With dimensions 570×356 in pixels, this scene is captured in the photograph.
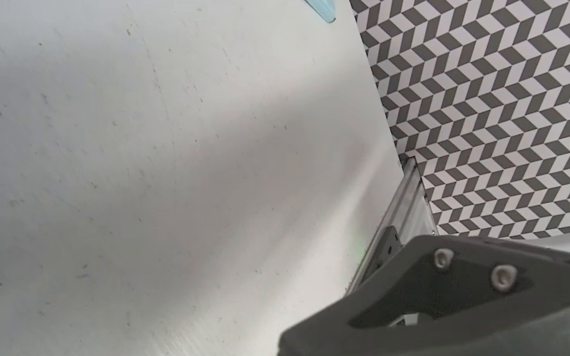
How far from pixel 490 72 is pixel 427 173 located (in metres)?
0.18

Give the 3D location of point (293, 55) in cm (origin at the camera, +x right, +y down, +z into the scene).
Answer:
(1.2, -12.6, 45.1)

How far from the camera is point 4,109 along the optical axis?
0.19 meters

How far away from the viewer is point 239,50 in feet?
1.20

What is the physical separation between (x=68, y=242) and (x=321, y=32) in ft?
1.39

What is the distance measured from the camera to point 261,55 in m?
0.39

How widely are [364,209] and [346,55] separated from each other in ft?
0.72

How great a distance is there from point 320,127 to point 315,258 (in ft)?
0.52

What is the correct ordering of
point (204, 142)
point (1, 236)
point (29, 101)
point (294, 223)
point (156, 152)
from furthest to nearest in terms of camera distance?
1. point (294, 223)
2. point (204, 142)
3. point (156, 152)
4. point (29, 101)
5. point (1, 236)

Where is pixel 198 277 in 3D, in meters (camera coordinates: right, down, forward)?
(-0.060, 0.067, 0.270)

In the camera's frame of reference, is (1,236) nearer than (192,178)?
Yes

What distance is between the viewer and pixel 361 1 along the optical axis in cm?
63.6

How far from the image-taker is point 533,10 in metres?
0.54

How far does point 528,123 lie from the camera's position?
60.2 cm

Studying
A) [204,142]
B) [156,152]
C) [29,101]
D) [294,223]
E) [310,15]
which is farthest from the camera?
[310,15]

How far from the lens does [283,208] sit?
37.8 cm

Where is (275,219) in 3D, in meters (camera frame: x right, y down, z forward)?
(-0.007, 0.039, 0.362)

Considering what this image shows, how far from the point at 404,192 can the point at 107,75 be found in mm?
503

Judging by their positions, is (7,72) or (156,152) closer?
(7,72)

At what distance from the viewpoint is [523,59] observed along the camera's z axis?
0.57 m

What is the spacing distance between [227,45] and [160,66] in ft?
0.28

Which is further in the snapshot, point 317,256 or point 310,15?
point 310,15

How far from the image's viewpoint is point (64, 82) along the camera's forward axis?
223 millimetres
